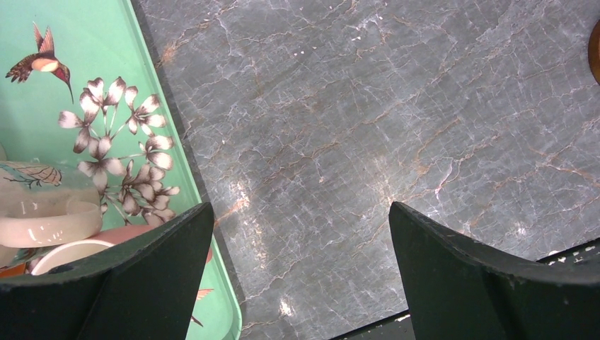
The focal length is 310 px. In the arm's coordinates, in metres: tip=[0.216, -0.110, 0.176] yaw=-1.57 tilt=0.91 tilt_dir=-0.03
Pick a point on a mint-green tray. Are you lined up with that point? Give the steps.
Mint-green tray: pixel (100, 49)
Going straight down, the gripper lands at: (297, 194)
Offset right in the picture ≈ -0.193 m
Offset up in the picture ≈ 0.144 m
Picture right, in the arm's axes = (cos(yaw), sin(yaw)) = (cos(-1.57), sin(-1.57)) = (0.001, -1.000)
Picture up, in the arm's axes = (-sin(yaw), cos(yaw)) = (1.000, 0.001)
Move = offset right × picture right + offset up × picture up = -0.193 × (0.001, -1.000) + 0.144 × (1.000, 0.001) = (0.144, 0.193) m
New position = tip + move = (0.216, -0.110) + (0.144, 0.193) = (0.360, 0.083) m
Distance to move = √(0.144² + 0.193²) = 0.241 m
Lined up (within 0.02 m)? 0.241 ≥ 0.02, so no
